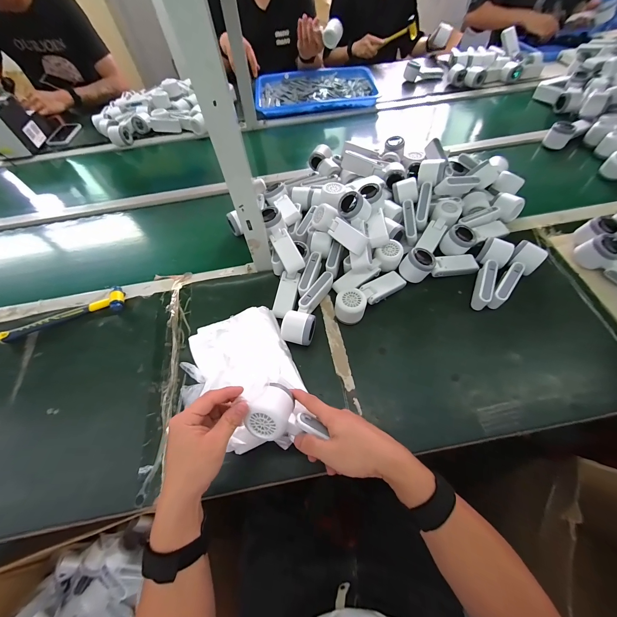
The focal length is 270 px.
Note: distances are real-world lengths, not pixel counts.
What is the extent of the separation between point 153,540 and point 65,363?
0.433m

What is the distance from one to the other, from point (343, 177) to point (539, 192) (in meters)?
0.717

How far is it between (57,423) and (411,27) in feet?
5.549

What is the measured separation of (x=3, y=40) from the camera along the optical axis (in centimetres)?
105.7

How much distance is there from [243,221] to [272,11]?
1288 millimetres

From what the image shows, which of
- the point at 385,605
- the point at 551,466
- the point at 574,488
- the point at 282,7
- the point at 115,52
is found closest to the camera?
the point at 385,605

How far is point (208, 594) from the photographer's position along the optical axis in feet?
0.985

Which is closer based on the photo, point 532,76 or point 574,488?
point 574,488

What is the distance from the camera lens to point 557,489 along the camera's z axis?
1.745 ft

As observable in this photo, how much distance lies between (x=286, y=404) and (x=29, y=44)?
1.731 metres

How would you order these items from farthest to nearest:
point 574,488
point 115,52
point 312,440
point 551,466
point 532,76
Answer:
point 115,52
point 532,76
point 551,466
point 574,488
point 312,440

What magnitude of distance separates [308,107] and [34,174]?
1.052 metres

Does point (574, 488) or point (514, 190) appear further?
point (514, 190)

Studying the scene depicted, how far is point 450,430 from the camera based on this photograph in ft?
1.485

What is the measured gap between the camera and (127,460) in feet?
1.455

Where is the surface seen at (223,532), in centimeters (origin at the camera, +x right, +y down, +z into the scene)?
(-17.3, 45.7, 55.5)

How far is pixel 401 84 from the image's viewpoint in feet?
3.828

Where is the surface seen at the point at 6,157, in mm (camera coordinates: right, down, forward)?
(-1054, -526, 949)

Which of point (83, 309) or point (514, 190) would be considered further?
point (514, 190)

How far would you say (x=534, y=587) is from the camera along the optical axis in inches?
10.79

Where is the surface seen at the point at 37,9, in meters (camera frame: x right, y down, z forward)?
(-1.013, -1.117, 1.017)

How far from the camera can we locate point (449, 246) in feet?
1.984

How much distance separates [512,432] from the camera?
433 mm
